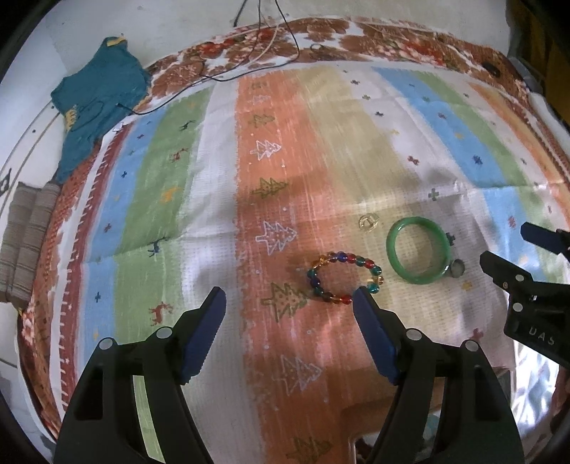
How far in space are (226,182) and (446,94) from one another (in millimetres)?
518

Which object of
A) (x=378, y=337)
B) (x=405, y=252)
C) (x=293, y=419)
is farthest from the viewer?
(x=405, y=252)

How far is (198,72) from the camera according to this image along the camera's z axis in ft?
1.502

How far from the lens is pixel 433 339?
159 mm

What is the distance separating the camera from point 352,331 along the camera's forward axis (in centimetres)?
17.5

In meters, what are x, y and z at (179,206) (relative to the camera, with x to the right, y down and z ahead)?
(-0.141, -0.037, 0.254)

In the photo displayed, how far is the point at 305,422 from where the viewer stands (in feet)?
0.451

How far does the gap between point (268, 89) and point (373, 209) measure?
312mm

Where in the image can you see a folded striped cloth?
(25,243)

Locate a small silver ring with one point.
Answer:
[457,268]

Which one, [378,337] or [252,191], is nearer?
[378,337]

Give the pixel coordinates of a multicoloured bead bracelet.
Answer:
[345, 277]

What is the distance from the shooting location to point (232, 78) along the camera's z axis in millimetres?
400

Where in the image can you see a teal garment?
(98, 104)

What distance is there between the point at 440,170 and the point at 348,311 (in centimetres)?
22.1

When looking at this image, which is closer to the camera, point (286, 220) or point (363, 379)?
point (363, 379)

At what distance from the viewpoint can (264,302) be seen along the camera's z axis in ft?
0.631

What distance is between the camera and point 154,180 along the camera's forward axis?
0.940ft

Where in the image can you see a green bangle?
(418,250)

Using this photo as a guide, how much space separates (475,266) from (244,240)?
0.847ft

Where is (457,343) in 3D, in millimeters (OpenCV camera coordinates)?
(169, 108, 150)

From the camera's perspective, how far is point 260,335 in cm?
17.7
